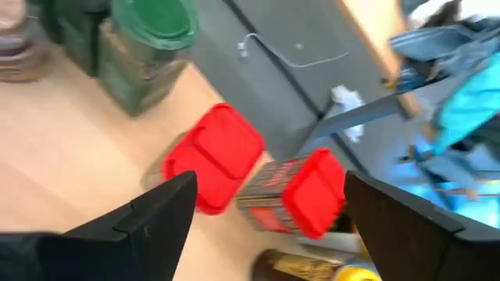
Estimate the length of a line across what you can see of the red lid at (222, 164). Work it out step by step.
Actual size ≈ 4.5 cm
Edge pixels: (187, 133), (242, 182)
Size in pixels = √((242 − 187)² + (182 − 133)²) = 74 px
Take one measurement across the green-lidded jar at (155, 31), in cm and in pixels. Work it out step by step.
Actual size ≈ 4.0 cm
Edge pixels: (117, 31), (197, 31)
Size in pixels = 197 − 117 = 80 px
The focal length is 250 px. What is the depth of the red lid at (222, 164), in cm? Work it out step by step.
Depth = focal length × actual size ÷ size in pixels = 250 × 4.5 ÷ 74 = 15.2 cm
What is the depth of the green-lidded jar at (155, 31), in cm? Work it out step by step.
Depth = focal length × actual size ÷ size in pixels = 250 × 4.0 ÷ 80 = 12.5 cm
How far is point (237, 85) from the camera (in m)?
1.439
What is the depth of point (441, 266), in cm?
6.2
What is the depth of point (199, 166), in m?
0.150
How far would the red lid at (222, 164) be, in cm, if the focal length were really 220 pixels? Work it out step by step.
Depth = focal length × actual size ÷ size in pixels = 220 × 4.5 ÷ 74 = 13.4 cm
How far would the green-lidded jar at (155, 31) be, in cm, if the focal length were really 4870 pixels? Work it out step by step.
Depth = focal length × actual size ÷ size in pixels = 4870 × 4.0 ÷ 80 = 243.5 cm
